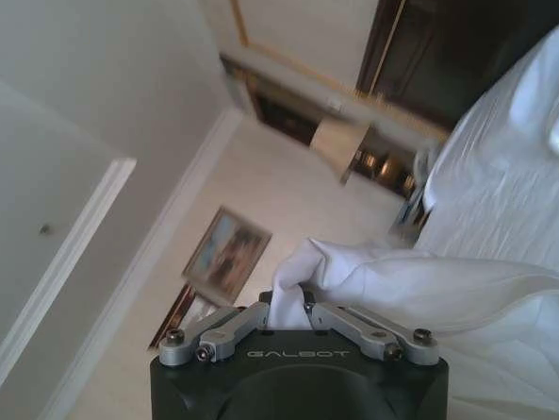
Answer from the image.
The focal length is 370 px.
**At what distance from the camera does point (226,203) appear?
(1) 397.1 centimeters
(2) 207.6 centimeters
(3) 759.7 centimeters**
1

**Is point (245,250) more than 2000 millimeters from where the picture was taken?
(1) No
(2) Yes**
2

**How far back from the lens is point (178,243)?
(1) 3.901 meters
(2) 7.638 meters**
1

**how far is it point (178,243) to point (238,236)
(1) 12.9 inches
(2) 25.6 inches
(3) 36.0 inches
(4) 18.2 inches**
2

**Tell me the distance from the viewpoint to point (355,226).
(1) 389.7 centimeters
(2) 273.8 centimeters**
1

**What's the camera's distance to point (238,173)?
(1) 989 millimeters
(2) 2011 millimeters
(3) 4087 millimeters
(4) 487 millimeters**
3

